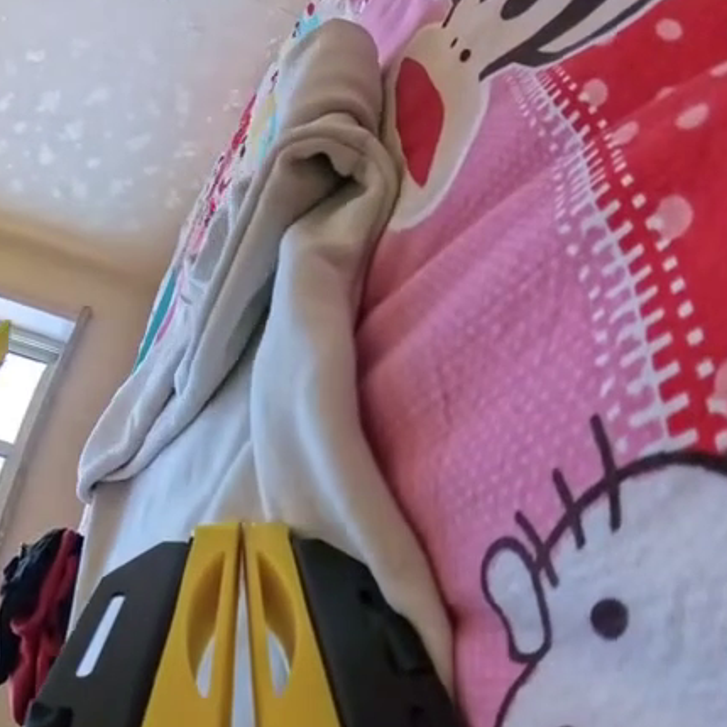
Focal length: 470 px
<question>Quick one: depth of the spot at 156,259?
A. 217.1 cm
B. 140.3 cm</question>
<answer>A</answer>
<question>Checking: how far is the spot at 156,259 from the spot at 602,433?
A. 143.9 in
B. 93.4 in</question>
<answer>B</answer>
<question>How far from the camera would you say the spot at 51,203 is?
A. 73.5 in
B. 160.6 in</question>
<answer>A</answer>
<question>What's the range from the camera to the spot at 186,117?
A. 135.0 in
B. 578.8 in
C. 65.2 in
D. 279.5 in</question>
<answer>C</answer>
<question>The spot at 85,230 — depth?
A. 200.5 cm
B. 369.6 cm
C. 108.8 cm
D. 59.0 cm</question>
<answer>A</answer>
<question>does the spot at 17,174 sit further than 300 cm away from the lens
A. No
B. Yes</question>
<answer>A</answer>
